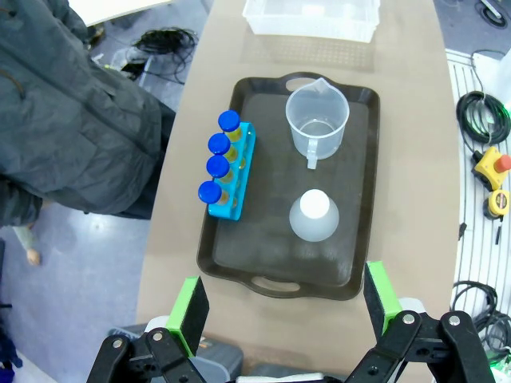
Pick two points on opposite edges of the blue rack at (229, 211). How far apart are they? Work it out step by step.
Actual span ≈ 17.3 cm
Opposite edges: (222, 218), (248, 123)
Span in pixels = sqrt((248 - 222)^2 + (218 - 123)^2) = 98 px
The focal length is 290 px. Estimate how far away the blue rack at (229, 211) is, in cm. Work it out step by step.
Depth = focal length * actual span / span in pixels = 290 * 17.3 / 98 = 51.2 cm
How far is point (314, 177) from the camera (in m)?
0.514
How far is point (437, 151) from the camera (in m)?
0.482
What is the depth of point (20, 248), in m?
1.797
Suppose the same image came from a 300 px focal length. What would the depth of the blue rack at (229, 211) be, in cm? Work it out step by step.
Depth = focal length * actual span / span in pixels = 300 * 17.3 / 98 = 53.0 cm
